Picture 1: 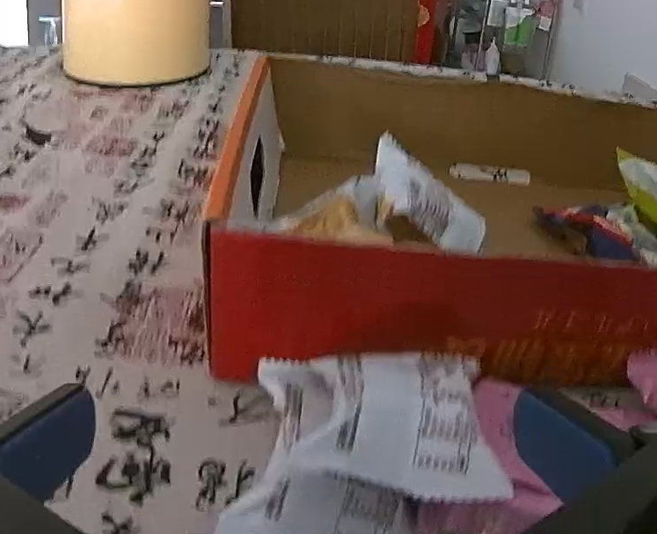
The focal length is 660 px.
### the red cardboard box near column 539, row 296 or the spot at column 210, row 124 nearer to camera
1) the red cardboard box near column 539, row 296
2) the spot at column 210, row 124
1

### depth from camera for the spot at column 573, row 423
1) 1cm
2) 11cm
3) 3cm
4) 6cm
2

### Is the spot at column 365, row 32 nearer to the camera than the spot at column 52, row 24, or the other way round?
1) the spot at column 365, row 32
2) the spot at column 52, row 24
1

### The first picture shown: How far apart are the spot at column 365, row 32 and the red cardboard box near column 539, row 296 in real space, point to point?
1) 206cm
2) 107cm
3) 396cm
2

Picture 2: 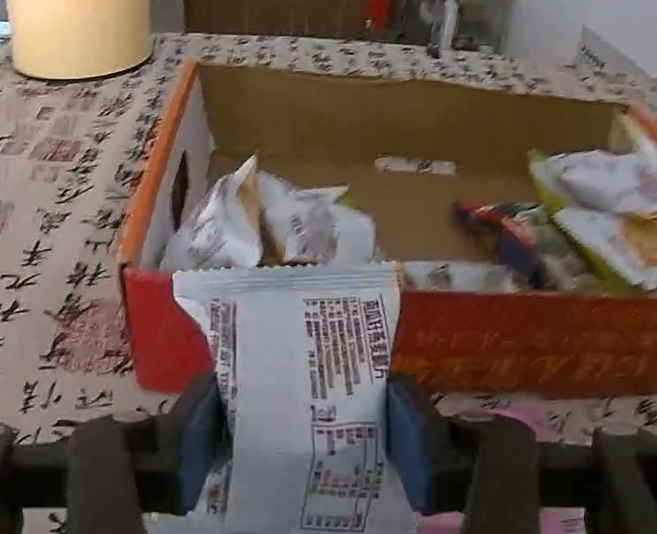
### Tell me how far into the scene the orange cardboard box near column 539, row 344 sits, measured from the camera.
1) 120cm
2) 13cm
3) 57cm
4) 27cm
4

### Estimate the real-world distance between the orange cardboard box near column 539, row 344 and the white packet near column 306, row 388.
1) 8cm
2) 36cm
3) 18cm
3

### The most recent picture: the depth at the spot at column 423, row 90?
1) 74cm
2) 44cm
2

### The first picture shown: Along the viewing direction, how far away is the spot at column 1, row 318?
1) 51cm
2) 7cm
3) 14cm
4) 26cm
4

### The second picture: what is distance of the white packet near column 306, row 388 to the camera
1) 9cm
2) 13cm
2

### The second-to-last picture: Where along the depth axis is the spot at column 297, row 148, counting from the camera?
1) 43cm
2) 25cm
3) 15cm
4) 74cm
1

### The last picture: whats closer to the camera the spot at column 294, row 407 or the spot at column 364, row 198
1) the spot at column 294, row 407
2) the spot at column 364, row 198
1

